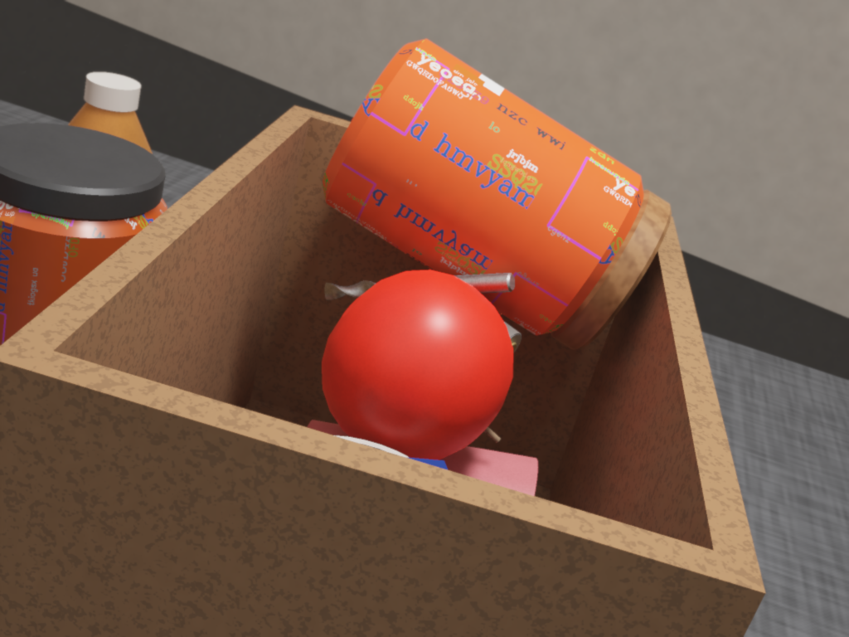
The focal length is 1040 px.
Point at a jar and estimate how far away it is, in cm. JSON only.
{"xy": [496, 194], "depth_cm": 43.2}
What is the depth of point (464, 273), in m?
0.45
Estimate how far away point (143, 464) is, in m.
0.26
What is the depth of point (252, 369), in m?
0.57
